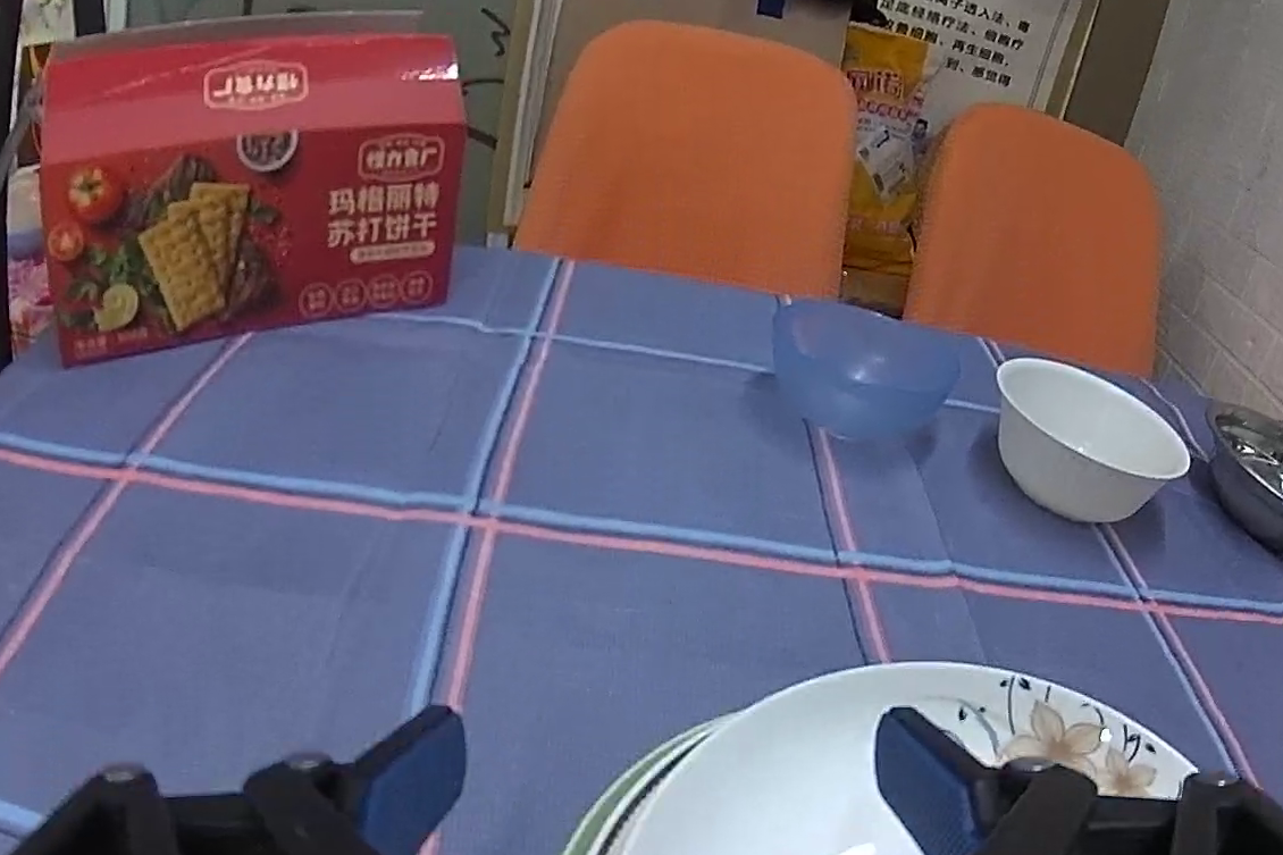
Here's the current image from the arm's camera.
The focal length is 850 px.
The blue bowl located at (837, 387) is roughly 8.7 centimeters across.
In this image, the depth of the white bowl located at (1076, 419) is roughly 45.0 centimeters.
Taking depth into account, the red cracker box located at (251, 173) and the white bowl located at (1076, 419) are 46.1 centimeters apart.
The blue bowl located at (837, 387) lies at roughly 39.1 centimeters from the camera.
